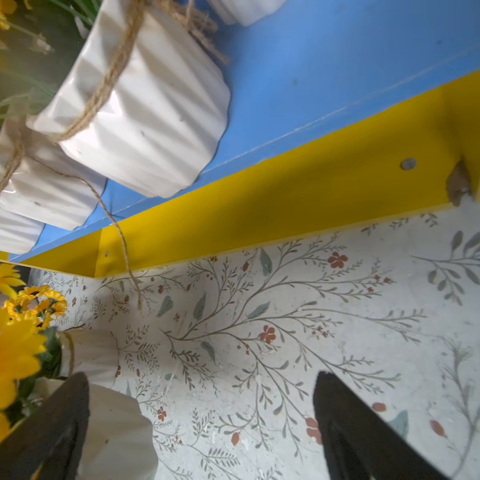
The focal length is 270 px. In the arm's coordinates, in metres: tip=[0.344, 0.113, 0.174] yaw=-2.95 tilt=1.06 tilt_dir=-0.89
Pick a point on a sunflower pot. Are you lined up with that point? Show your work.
Sunflower pot: at (149, 139)
Going straight down, the gripper lands at: (342, 375)
Error right in the picture ≈ -0.020 m
Error up in the picture ≈ 0.103 m
Picture right, in the arm's axes = (cos(yaw), sin(yaw)) = (cos(-2.95), sin(-2.95)) = (-0.982, -0.190)
Picture up, in the arm's axes = (-sin(yaw), cos(yaw)) = (0.190, -0.982)
Move = error right × picture right + error up × picture up = -0.020 × (-0.982, -0.190) + 0.103 × (0.190, -0.982) = (0.039, -0.097) m
Target = tip + move = (0.344, 0.113) + (0.039, -0.097) = (0.383, 0.016) m
Distance to move = √(0.039² + (-0.097)²) = 0.105 m
Lined up (within 0.02 m)? 0.105 ≥ 0.02, so no
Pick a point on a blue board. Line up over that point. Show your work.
Blue board: at (331, 61)
Going straight down, the gripper lands at: (342, 375)
Error right in the picture ≈ 0.058 m (measured parallel to the ground, though from here the point appears left of the landing spot)
Error up in the picture ≈ 0.132 m
Picture right, in the arm's axes = (cos(yaw), sin(yaw)) = (cos(-2.95), sin(-2.95)) = (-0.982, -0.190)
Picture up, in the arm's axes = (-sin(yaw), cos(yaw)) = (0.190, -0.982)
Move = error right × picture right + error up × picture up = 0.058 × (-0.982, -0.190) + 0.132 × (0.190, -0.982) = (-0.032, -0.141) m
Target = tip + move = (0.344, 0.113) + (-0.032, -0.141) = (0.312, -0.028) m
Distance to move = √((-0.032)² + (-0.141)²) = 0.145 m
Lined up before the move (within 0.02 m)? 0.145 ≥ 0.02, so no
